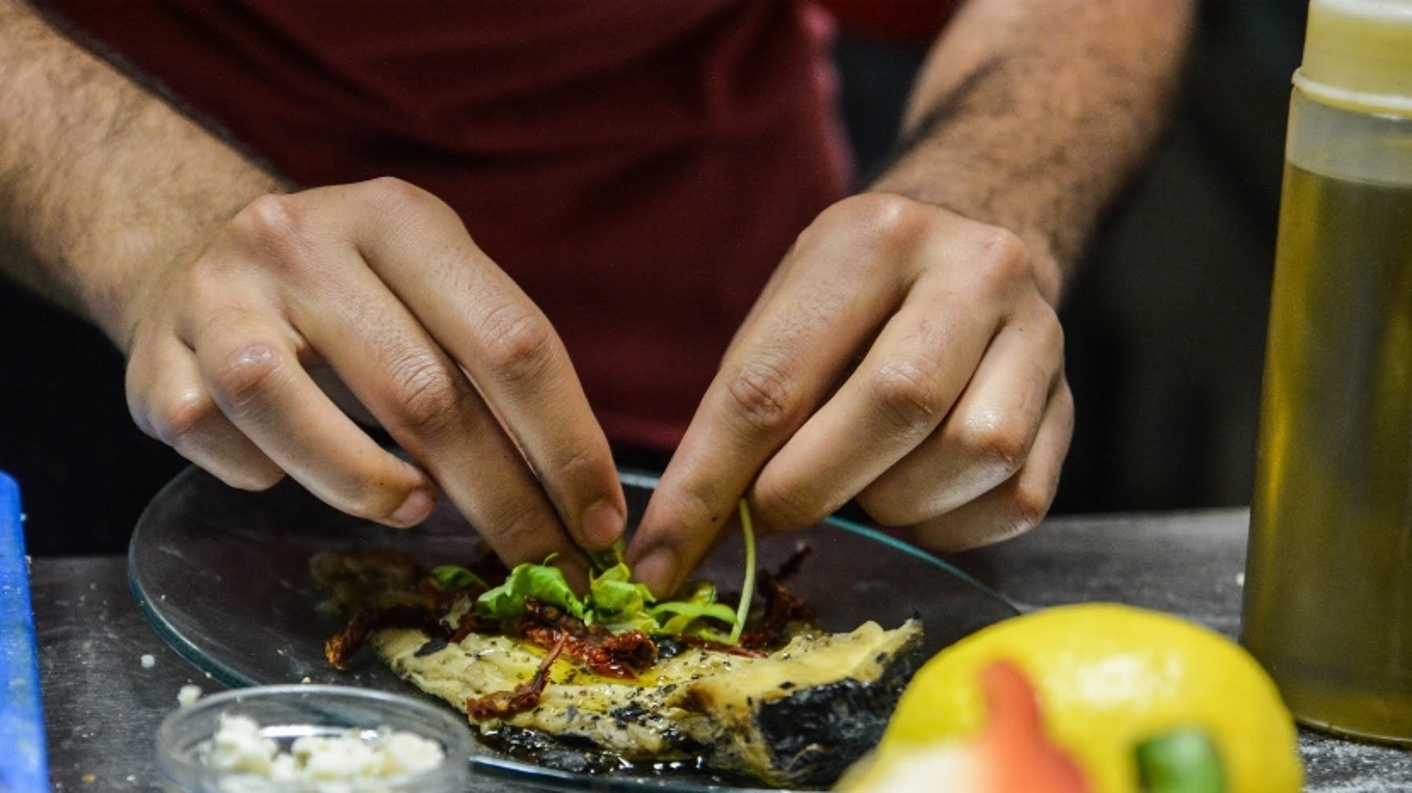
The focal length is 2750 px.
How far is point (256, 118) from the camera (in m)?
0.982
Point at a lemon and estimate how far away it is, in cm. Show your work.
Position in the image: (1125, 705)
Endpoints: (924, 664), (1295, 742)
Span in pixels = √((1295 − 924)² + (742 − 664)²) = 379 px
Real span ≈ 8.4 cm
Distance from the camera = focal length × real span / span in pixels = 2750 × 8.4 / 379 = 60.9 cm
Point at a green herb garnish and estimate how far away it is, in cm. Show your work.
Position in the image: (615, 596)
Endpoints: (438, 582), (751, 603)
Span in pixels = √((751 − 438)² + (603 − 582)²) = 314 px
Real span ≈ 9.2 cm
Distance from the camera = focal length × real span / span in pixels = 2750 × 9.2 / 314 = 80.6 cm
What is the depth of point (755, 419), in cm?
78.8
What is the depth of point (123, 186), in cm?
86.6
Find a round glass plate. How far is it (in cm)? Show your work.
Position in the image: (286, 618)
Endpoints: (130, 577), (1002, 618)
Span in pixels = √((1002 − 130)² + (618 − 577)²) = 873 px
Real span ≈ 26.7 cm
Distance from the camera = focal length × real span / span in pixels = 2750 × 26.7 / 873 = 84.1 cm
